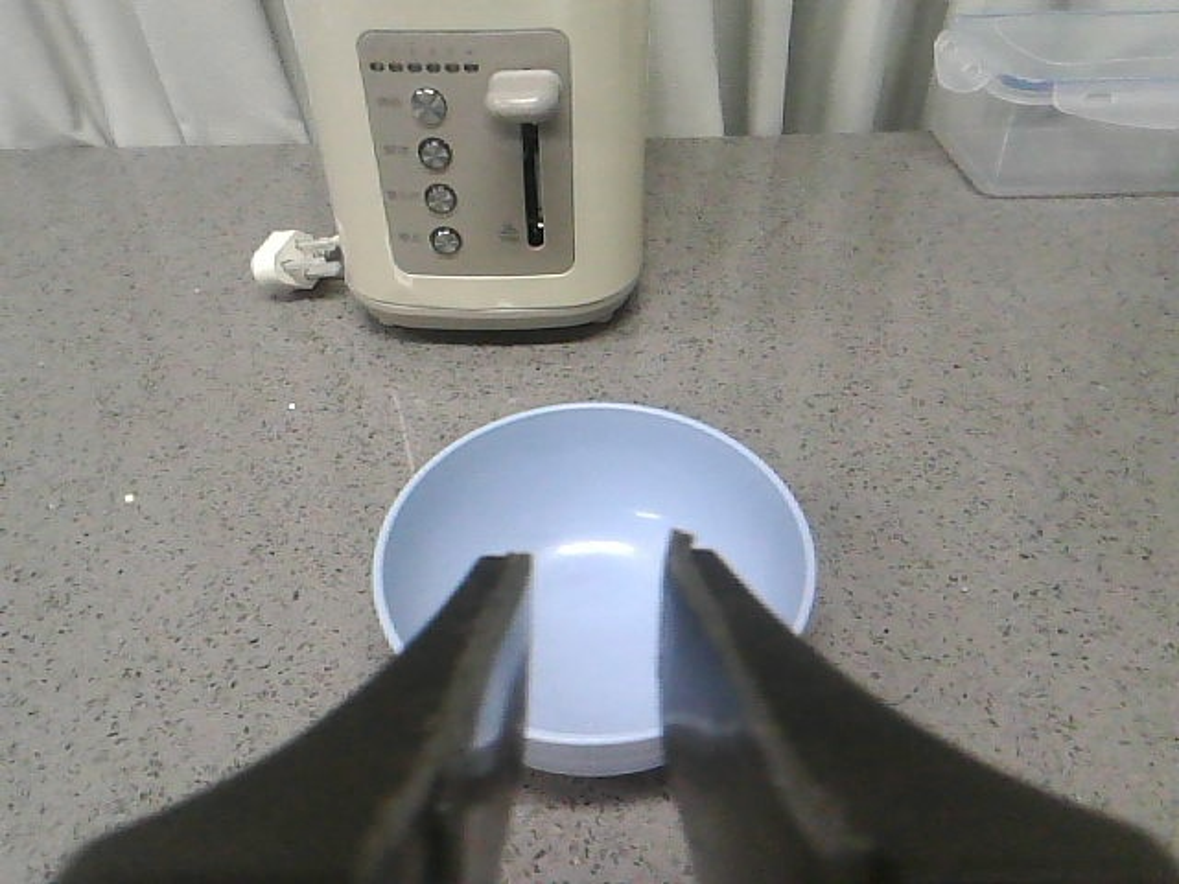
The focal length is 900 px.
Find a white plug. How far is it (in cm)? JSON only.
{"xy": [291, 258], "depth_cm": 47.4}
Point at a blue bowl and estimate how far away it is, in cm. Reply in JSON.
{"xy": [579, 487], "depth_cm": 33.8}
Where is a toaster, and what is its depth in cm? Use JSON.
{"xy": [481, 124], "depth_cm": 37.0}
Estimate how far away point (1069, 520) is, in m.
0.357
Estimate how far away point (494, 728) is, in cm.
8.9
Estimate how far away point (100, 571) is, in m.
0.345
